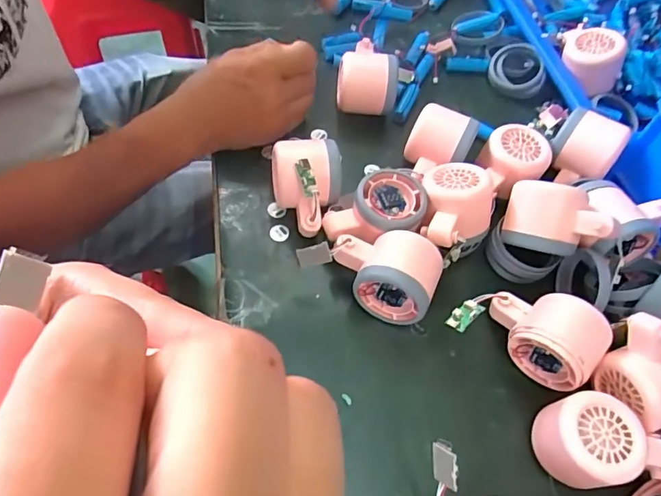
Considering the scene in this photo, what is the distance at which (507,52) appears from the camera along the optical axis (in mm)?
565

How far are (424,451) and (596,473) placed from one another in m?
0.109

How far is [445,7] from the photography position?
628 millimetres

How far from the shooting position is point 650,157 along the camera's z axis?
1.451 feet

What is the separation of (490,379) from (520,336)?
0.044 meters

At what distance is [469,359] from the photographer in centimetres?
38.6

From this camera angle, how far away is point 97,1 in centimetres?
106.4

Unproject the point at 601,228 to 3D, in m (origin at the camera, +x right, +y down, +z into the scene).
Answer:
(0.199, -0.014, 0.364)

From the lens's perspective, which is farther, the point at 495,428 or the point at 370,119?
the point at 370,119

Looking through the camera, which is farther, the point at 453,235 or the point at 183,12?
the point at 183,12

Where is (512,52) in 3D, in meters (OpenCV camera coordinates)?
(0.209, -0.224, 0.567)

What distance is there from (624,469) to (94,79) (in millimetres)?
827

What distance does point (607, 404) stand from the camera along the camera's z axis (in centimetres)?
33.3

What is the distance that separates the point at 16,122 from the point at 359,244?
0.436 m

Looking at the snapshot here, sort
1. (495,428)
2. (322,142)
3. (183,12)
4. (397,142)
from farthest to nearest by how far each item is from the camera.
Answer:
(183,12)
(397,142)
(322,142)
(495,428)

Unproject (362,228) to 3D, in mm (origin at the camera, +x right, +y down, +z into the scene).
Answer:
(26, -16, 395)

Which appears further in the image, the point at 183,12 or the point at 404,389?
the point at 183,12

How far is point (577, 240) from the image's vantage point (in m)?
0.384

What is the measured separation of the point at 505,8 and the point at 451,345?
0.460m

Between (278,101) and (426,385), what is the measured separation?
0.892ft

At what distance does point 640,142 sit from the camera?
442 millimetres

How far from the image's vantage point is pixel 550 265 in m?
0.418

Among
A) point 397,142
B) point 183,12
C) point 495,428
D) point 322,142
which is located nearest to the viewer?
point 495,428
